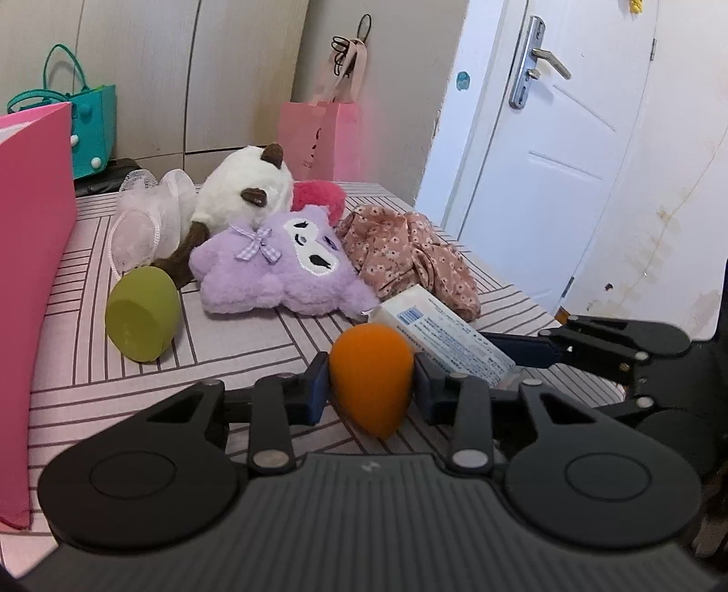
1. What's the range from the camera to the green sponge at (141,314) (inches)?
5.2 in
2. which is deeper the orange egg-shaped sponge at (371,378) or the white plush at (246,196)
the white plush
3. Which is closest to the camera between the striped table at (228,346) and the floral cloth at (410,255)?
the striped table
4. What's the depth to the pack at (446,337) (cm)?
17.5 cm
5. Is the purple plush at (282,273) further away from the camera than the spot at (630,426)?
yes
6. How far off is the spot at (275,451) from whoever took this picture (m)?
0.062 m
